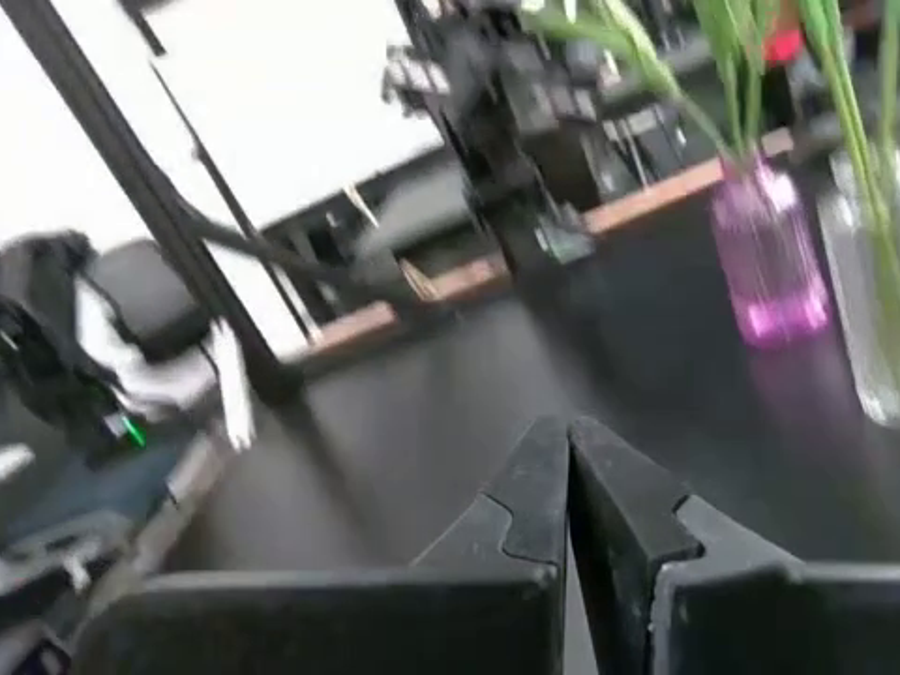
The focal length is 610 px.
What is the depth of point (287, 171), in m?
3.219
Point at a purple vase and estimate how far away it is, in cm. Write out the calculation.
Position in the image: (765, 254)
Edge pixels: (744, 170), (791, 340)
Size in the image = sqrt((791 - 744)**2 + (340 - 170)**2) = 176 px
Physical size ~ 12.1 cm
Distance from the camera = focal length * physical size / size in the image = 610 * 12.1 / 176 = 41.9 cm
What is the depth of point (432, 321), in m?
0.763
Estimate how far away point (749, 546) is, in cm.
6.2
